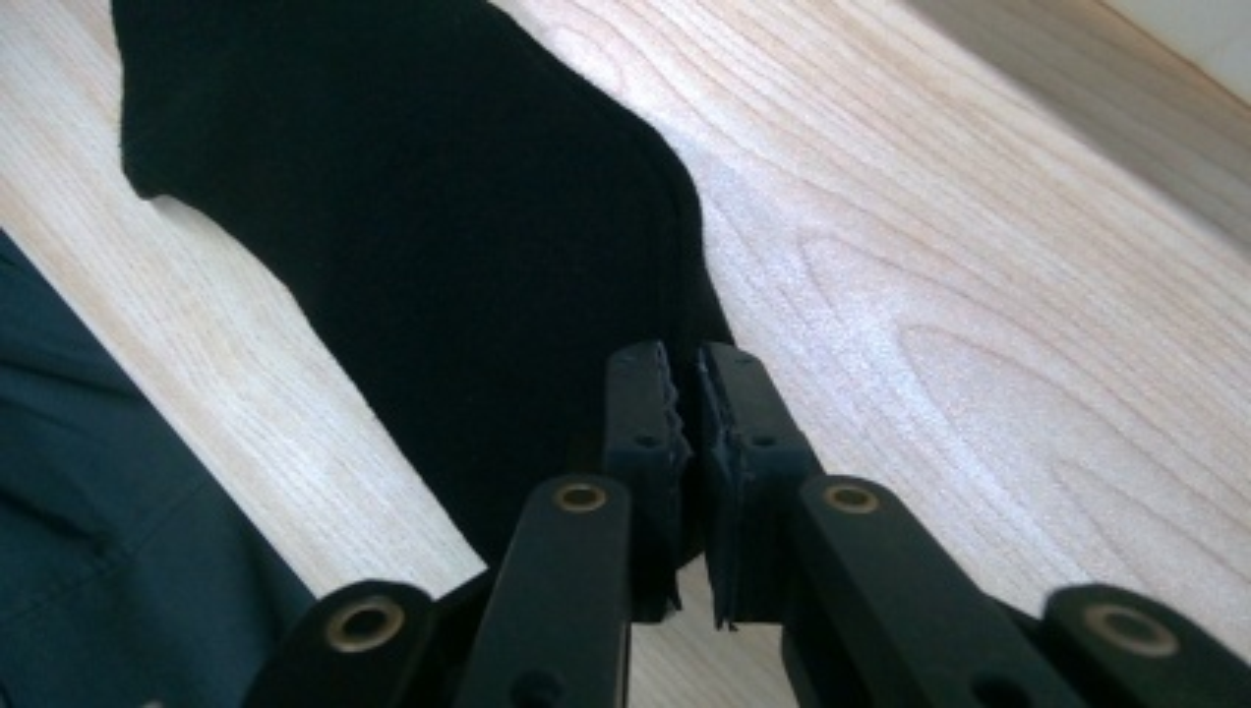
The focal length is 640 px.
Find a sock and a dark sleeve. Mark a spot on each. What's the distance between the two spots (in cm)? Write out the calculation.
Sock: pixel (441, 219), depth ≈ 14.6 cm
Dark sleeve: pixel (89, 547), depth ≈ 19.6 cm
Offset in the image plane ≈ 15.3 cm
Depth offset = 19.6 − 14.6 = 5.0 cm
Total distance = √(offset in the image plane² + depth offset²) = √(15.3² + 5.0²) = 16.1 cm
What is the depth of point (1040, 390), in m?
0.130
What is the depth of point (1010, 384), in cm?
13.1
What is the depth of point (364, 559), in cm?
14.6
